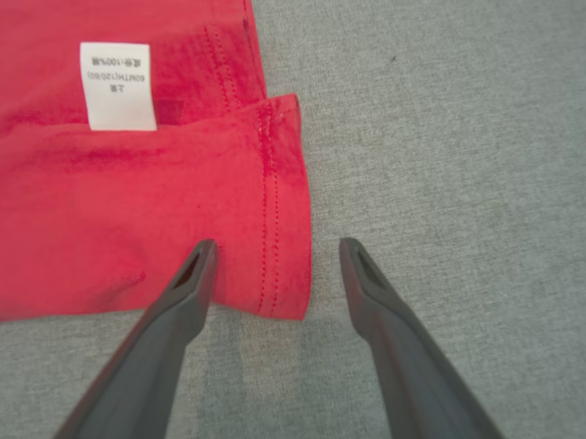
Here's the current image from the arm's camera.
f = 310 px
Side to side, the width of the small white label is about 1.0 inches.
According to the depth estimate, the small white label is 4.4 inches from the camera.
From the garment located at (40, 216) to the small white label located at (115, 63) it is 2.8 inches.
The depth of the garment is 5.0 inches.
